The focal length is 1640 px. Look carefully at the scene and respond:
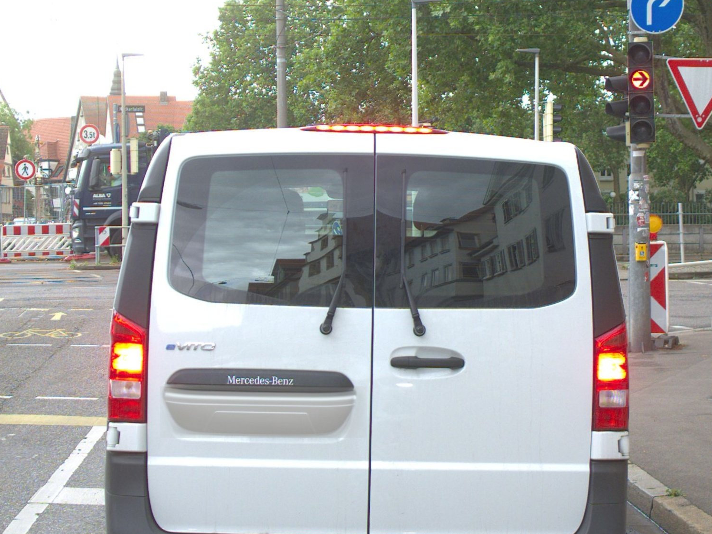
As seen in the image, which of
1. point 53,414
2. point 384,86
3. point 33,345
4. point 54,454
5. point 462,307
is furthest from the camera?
point 384,86

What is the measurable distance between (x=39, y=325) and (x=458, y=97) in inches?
1304

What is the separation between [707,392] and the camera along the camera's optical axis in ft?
45.9

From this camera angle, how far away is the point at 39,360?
16527 mm

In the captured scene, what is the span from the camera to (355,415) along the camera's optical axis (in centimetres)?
543

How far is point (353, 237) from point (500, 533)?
1.09 meters

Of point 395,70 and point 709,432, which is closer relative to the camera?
point 709,432

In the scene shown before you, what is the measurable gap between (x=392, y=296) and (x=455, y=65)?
3981 cm

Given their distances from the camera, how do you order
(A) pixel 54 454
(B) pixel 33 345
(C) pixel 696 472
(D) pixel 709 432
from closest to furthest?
(C) pixel 696 472 < (A) pixel 54 454 < (D) pixel 709 432 < (B) pixel 33 345

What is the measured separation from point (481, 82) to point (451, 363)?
49632mm

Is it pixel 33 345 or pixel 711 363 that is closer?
pixel 711 363

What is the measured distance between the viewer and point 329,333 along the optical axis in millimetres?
5425

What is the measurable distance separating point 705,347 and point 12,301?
1241 cm

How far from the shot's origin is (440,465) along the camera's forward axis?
5449 mm

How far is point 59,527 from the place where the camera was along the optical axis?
8261 millimetres

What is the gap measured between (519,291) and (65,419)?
23.9ft

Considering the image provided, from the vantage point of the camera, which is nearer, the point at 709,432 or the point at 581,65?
the point at 709,432

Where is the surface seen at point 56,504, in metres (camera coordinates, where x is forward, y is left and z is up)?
(8.78, 1.61, -1.27)

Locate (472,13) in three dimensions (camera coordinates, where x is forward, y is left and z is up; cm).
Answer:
(4197, -300, 645)

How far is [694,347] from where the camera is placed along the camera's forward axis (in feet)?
60.7

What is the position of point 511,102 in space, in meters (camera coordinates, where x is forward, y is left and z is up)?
(52.75, -5.02, 5.26)

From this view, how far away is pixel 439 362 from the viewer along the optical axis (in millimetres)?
5435

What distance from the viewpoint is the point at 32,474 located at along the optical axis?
9.79m
